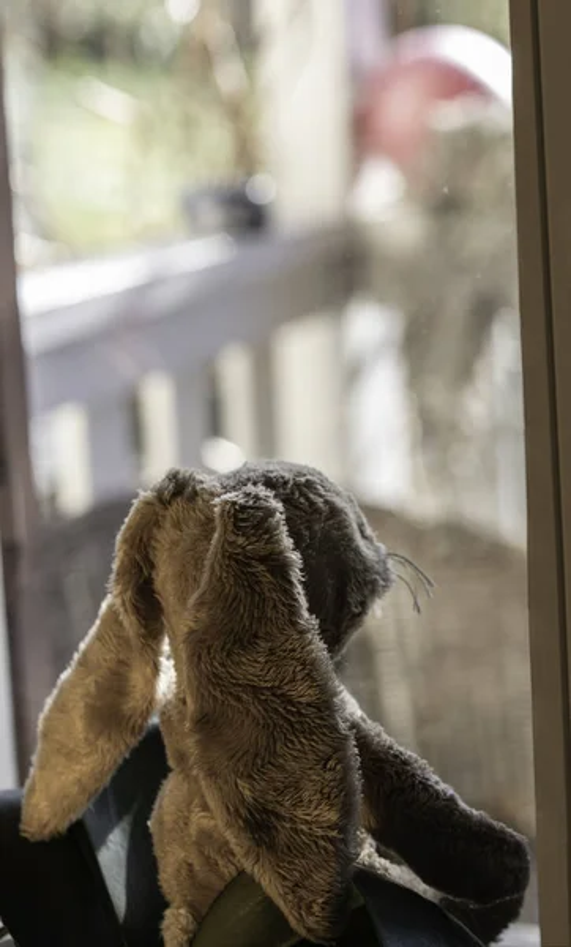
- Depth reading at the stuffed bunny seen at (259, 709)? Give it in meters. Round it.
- 0.65 meters
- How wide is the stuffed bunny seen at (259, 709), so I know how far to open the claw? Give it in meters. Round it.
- 0.16 meters
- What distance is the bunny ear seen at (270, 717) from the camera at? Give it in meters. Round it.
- 0.65 meters
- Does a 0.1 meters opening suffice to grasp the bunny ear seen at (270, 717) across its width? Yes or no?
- yes
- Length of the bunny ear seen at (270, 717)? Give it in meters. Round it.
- 0.16 meters
